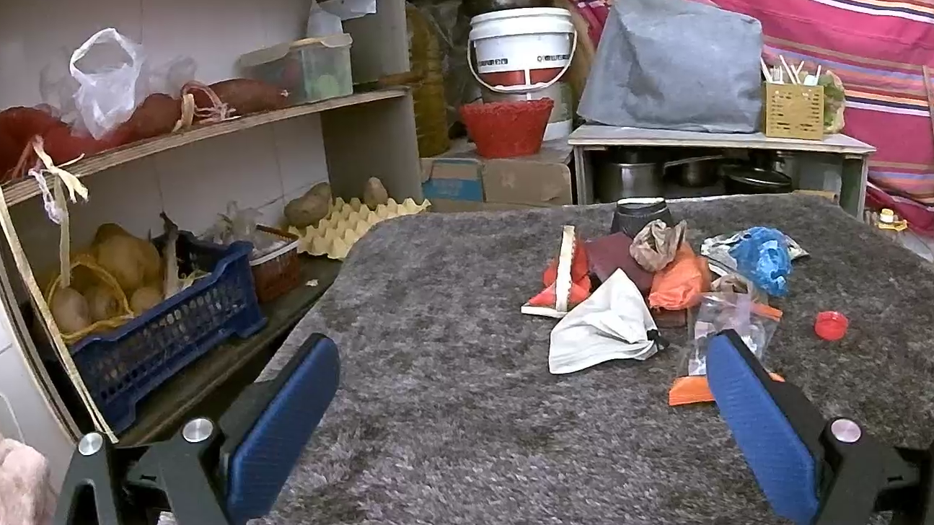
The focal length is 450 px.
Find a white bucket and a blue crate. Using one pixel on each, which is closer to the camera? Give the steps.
White bucket: at (526, 47), depth ≈ 114.5 cm
Blue crate: at (221, 308), depth ≈ 49.5 cm
Comparison: 49.5 < 114.5
Answer: blue crate
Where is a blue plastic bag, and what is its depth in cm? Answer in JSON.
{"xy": [762, 259], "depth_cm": 31.0}
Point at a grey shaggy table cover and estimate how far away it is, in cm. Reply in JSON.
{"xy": [477, 516], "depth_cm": 20.2}
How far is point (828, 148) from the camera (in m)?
0.845
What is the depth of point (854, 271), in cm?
39.8
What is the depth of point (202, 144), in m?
0.687
